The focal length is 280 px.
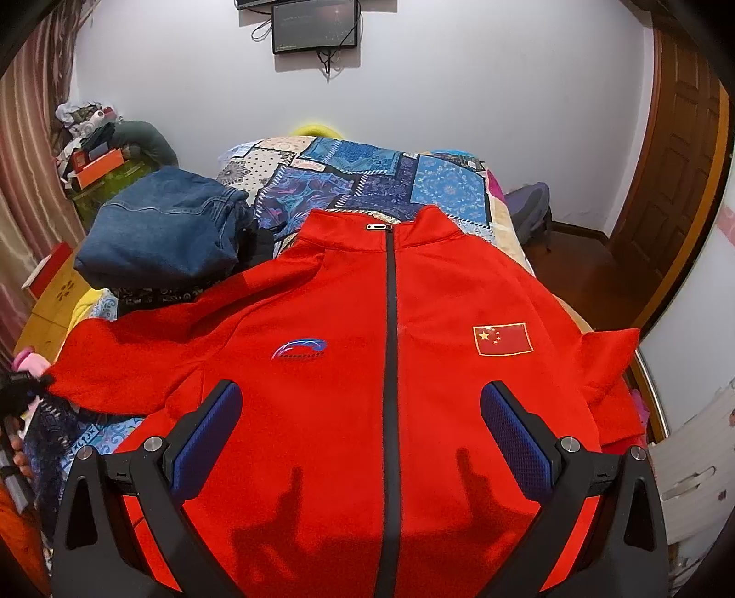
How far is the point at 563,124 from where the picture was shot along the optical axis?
3.329 feet

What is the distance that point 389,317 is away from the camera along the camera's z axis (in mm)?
284

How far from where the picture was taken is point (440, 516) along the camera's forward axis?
120 mm

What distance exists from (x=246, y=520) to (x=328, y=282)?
26.4 centimetres

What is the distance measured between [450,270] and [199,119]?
60.51 inches

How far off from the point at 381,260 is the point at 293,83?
1242mm

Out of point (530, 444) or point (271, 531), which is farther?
point (271, 531)

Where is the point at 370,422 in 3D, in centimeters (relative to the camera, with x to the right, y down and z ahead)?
(0.9, 8.3, 18.6)

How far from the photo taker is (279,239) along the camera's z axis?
0.45 meters

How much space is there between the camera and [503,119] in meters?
1.08

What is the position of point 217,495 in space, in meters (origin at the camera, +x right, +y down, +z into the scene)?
(-0.104, 0.140, 0.154)

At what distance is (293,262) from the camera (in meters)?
0.36

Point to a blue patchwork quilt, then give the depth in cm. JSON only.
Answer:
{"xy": [368, 175], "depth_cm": 60.8}

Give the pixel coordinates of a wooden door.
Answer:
(680, 152)

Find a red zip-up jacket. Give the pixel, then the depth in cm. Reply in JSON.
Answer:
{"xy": [322, 322], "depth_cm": 29.6}

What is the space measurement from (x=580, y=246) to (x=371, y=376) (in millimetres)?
1970

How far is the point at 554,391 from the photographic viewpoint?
185 mm

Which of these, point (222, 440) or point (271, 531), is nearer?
point (222, 440)

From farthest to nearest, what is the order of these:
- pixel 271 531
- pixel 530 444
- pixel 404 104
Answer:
pixel 404 104
pixel 271 531
pixel 530 444

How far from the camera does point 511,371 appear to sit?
211mm
